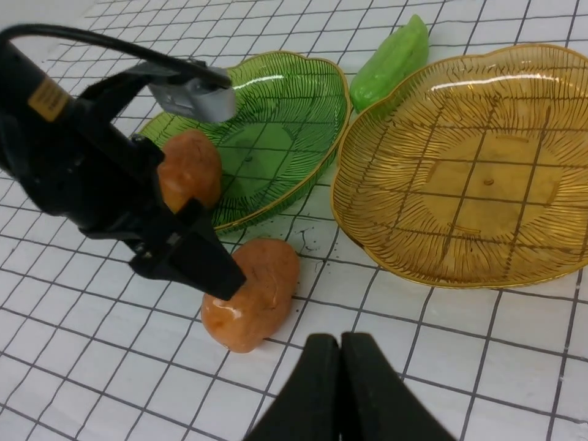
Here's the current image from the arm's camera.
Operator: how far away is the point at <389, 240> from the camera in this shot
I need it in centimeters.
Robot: 45.3
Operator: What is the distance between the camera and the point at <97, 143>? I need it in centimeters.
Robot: 31.5
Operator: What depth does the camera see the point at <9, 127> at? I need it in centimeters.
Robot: 28.4
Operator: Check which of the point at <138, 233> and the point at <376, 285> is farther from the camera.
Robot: point at <376, 285>
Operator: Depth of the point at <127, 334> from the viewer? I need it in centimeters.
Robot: 51.3
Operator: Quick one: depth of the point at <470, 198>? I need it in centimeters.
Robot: 45.2
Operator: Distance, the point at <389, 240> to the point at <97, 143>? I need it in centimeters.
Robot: 24.0
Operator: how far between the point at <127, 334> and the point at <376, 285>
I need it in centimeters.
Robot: 23.6
